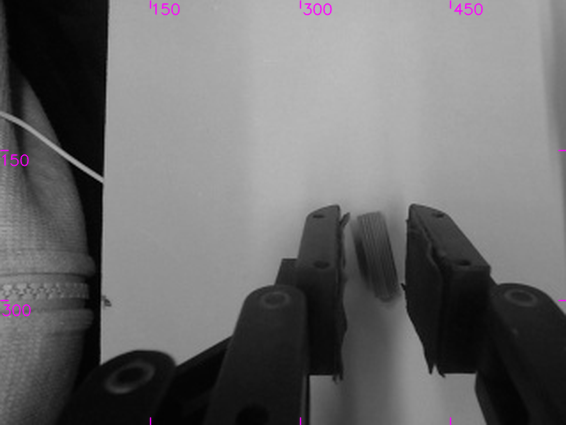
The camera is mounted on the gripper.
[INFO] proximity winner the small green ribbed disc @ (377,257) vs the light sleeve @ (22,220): small green ribbed disc
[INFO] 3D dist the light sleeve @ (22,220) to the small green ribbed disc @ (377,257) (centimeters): 13.1
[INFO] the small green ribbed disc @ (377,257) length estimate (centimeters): 2.5
